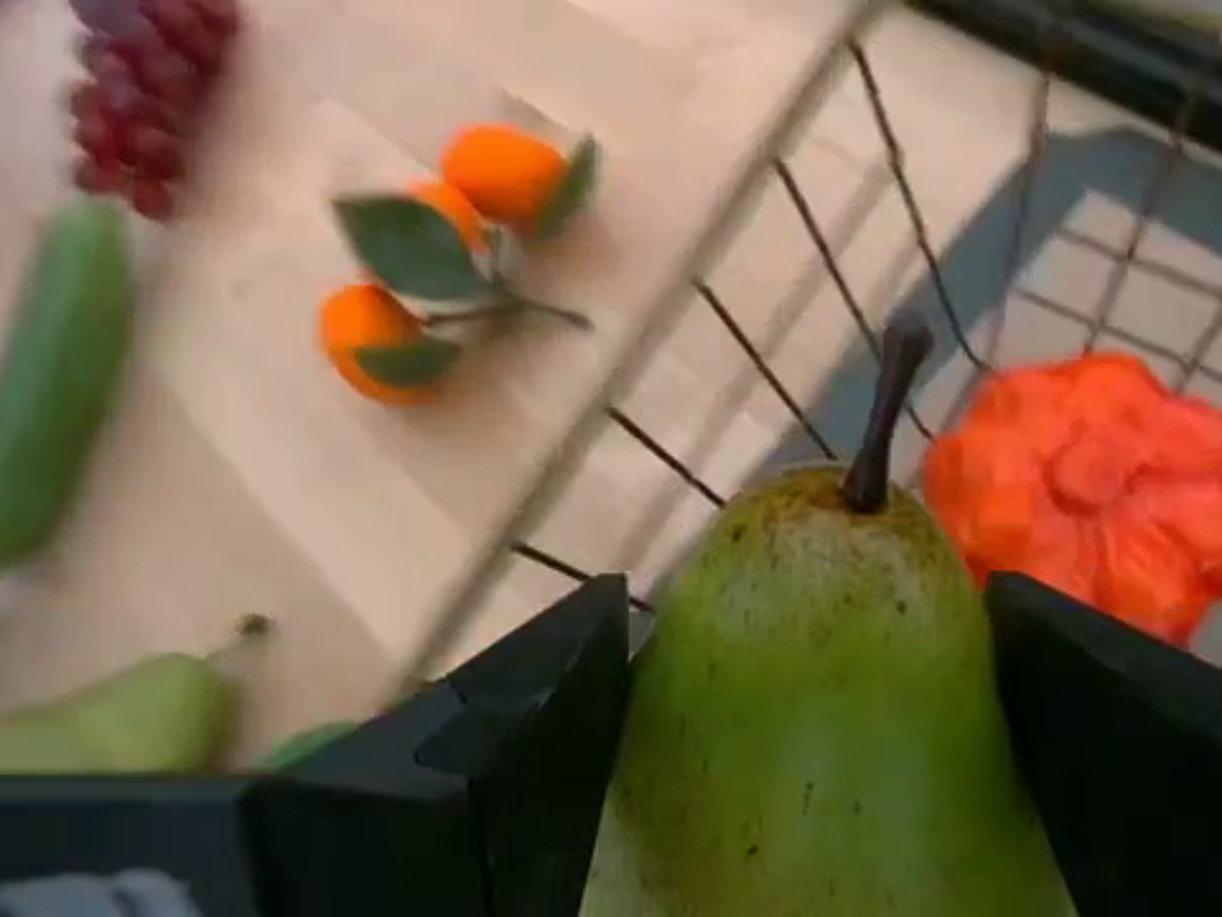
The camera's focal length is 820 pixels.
Relative to the camera, the pear near x=818, y=793 sits at a depth of 8.0 cm.
The real width of the orange fruit near x=502, y=164 is roughly 3.9 cm.
The depth of the orange fruit near x=502, y=164 is 28.2 cm.
